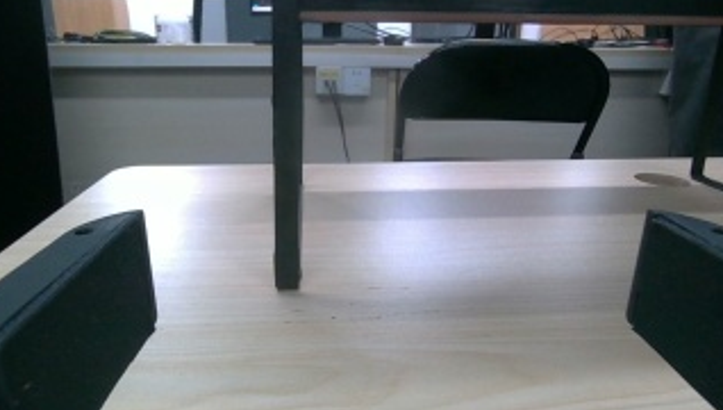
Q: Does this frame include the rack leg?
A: Yes
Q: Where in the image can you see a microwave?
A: I can't spot any microwave.
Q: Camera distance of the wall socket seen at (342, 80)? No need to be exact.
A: 152 cm
